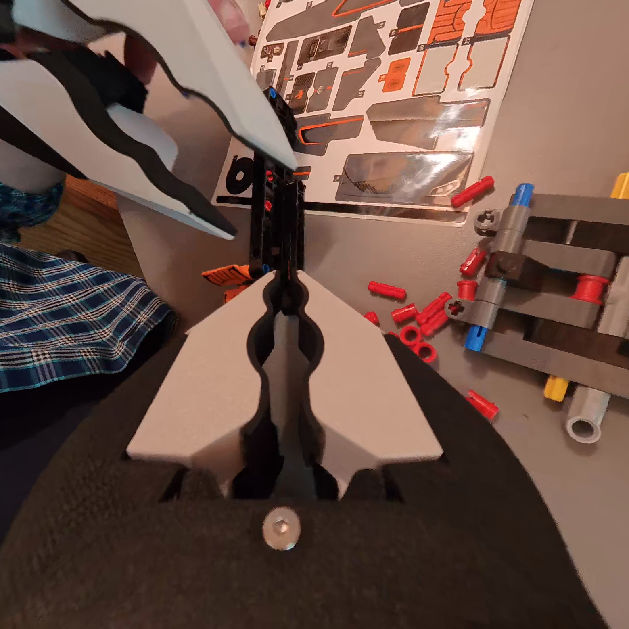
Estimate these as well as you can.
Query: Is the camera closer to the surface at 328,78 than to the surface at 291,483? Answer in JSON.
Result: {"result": false}
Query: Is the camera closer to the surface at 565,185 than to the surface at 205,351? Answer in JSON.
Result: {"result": false}
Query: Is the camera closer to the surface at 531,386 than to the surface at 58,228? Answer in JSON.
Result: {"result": true}
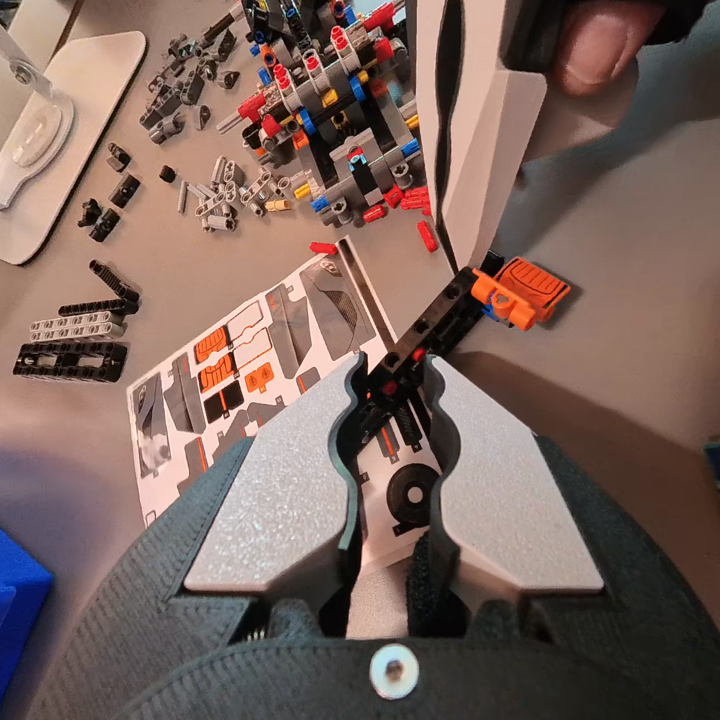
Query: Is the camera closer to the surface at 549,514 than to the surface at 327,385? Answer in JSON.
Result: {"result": true}
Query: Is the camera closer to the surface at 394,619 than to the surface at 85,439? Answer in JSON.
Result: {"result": true}
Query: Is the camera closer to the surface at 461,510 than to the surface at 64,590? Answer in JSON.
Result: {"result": true}
